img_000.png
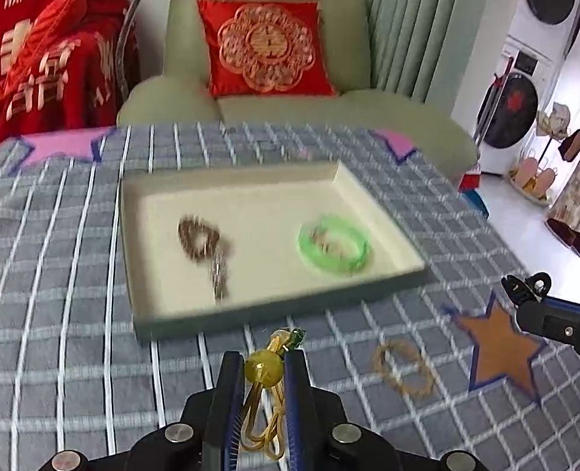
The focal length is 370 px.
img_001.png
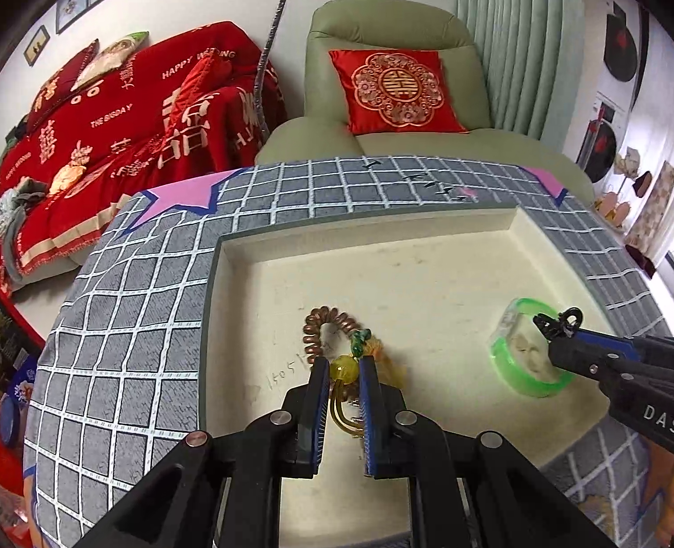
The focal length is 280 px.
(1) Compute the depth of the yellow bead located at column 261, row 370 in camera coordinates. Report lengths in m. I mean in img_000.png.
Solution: approximately 0.116 m
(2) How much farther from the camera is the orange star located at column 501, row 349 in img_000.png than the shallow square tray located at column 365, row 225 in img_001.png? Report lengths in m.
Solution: 0.110 m
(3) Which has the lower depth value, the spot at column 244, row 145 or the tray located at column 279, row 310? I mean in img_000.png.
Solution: the tray located at column 279, row 310
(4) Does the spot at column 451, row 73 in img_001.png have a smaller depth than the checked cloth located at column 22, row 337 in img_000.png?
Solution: no
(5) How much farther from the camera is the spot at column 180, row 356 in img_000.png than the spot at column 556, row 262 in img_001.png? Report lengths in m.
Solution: 0.074 m
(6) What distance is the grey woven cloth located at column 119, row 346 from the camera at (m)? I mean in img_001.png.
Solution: approximately 0.167 m
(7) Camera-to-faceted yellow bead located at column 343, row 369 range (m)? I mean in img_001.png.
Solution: approximately 0.120 m
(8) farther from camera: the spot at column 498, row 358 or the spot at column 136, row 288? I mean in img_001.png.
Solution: the spot at column 136, row 288
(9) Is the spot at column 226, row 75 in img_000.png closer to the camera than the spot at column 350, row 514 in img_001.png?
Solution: no
